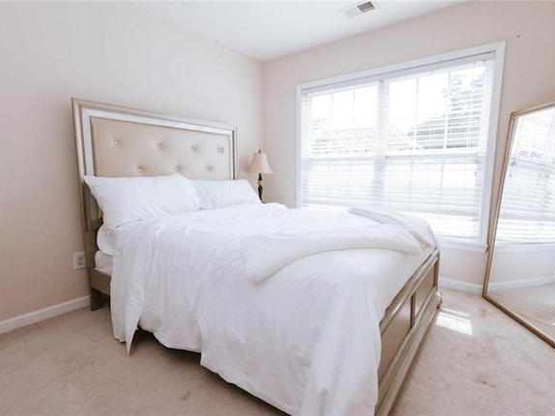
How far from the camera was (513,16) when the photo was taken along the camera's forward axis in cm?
222

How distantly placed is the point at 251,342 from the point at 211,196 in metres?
1.64

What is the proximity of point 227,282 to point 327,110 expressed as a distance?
2.59m

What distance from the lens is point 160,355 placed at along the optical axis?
1.64 meters

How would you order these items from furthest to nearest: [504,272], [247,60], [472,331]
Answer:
1. [247,60]
2. [504,272]
3. [472,331]

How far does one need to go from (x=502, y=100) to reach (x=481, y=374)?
208cm

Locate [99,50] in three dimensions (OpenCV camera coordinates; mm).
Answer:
(-1364, -1207, 2189)

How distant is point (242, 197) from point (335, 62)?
1791 mm

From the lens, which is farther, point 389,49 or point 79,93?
point 389,49

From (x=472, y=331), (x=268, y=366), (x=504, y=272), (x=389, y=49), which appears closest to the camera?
(x=268, y=366)

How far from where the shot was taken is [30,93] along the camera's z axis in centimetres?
189

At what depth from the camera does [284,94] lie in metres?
3.52

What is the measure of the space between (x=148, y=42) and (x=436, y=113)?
104 inches

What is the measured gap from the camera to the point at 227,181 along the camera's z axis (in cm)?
285

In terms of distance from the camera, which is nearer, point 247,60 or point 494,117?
point 494,117

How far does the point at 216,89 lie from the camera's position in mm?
3121

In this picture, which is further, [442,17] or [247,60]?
[247,60]

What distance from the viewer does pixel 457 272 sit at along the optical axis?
2.63m

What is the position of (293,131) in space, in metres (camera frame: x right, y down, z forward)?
(0.19, -0.94, 3.50)

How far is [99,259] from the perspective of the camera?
2081mm

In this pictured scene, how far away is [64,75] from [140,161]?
0.75m

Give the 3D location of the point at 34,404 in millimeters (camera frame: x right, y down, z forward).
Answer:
(-1094, 888, 1292)

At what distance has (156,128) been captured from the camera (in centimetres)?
247
